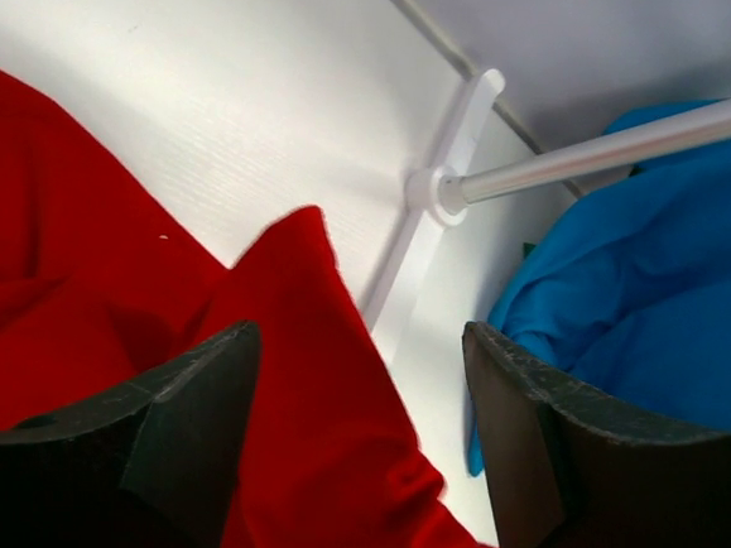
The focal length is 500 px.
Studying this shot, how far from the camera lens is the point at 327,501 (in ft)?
0.509

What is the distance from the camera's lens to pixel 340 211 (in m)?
0.381

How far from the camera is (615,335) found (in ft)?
1.679

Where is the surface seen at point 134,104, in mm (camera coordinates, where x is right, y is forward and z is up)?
(-133, 287, 98)

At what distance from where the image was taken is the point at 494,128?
1.808 ft

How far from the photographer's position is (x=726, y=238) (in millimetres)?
455

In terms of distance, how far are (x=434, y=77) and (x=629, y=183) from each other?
0.229 meters

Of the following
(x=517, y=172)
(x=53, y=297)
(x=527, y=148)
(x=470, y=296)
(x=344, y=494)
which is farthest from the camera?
(x=527, y=148)

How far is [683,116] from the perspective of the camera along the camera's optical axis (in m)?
0.296

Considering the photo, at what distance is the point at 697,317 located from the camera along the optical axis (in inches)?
17.74

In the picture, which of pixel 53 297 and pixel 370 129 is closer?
pixel 53 297

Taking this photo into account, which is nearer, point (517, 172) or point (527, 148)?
point (517, 172)

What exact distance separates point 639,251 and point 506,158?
0.578ft

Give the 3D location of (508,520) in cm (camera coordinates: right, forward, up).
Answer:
(3.0, 10.2, -5.2)

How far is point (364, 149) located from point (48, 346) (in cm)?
26.6

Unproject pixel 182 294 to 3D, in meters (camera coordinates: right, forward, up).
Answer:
(-0.103, 0.282, -0.012)

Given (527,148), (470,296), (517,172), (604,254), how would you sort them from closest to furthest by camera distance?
(517,172), (470,296), (604,254), (527,148)

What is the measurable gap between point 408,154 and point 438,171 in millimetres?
36

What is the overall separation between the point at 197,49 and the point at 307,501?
0.285 metres

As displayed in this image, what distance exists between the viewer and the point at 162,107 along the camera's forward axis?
0.978 feet

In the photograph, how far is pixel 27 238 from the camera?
23.5cm

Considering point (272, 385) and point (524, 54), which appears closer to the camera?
point (272, 385)

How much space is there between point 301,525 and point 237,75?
288mm
